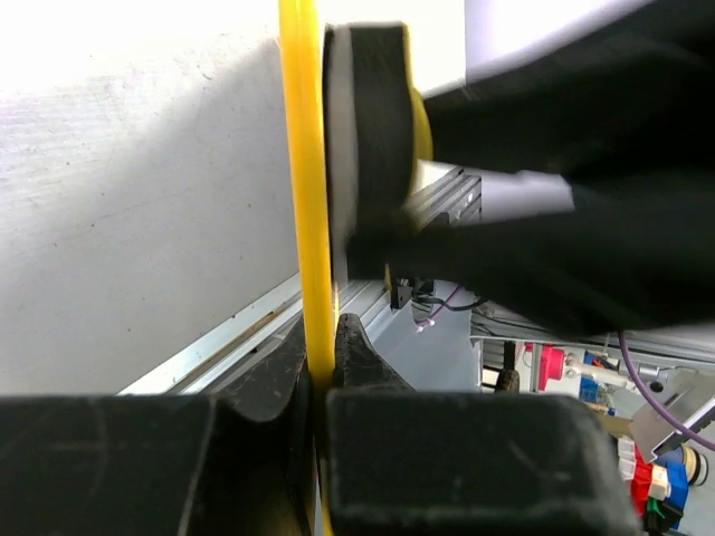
The point at (266, 345) vs the point at (698, 380), which is nearer the lens? Use a full sentence. -> Between the point at (266, 345) and the point at (698, 380), the lens is nearest to the point at (266, 345).
Estimate the camera's range to the point at (468, 97). Use a full sentence. -> The camera's distance to the point at (468, 97) comes out to 10.9 centimetres.
What's the range from the camera to the point at (218, 116)? Use a full sentence. -> From where the picture was taken, the point at (218, 116) is about 28.2 centimetres away.
Would you say the point at (312, 323) is behind the point at (287, 292), depth-wise, from the camera's view? -> no
In the actual world, the point at (698, 380) is how far from the point at (312, 323)? Reply in plain English. -> Straight-line distance, the point at (698, 380) to the point at (312, 323): 101.5 centimetres.
